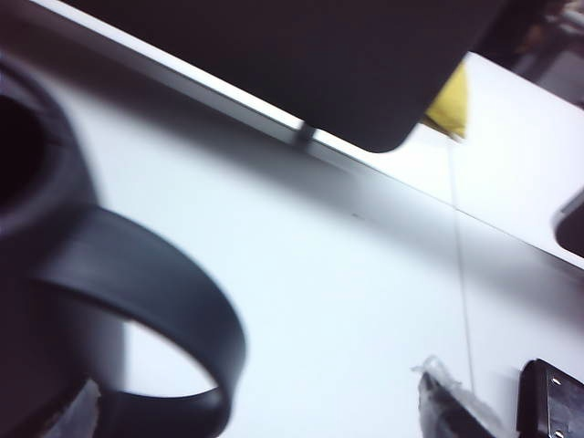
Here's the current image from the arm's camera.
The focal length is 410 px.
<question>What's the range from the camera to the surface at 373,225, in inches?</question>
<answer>16.6 in.</answer>
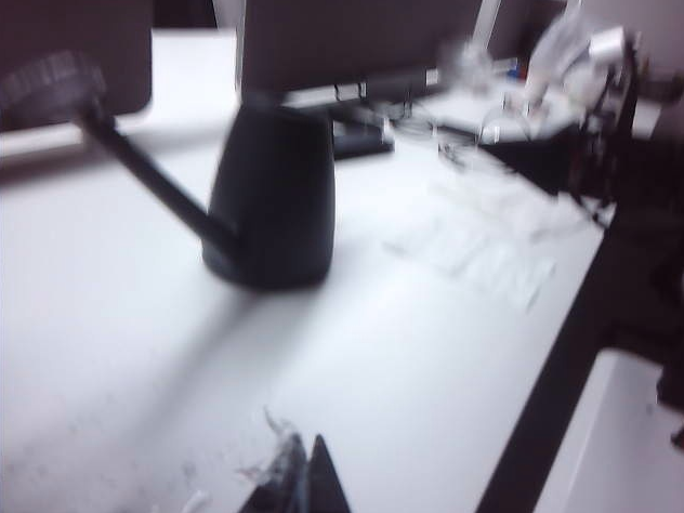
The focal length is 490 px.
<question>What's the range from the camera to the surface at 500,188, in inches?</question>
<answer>32.9 in.</answer>
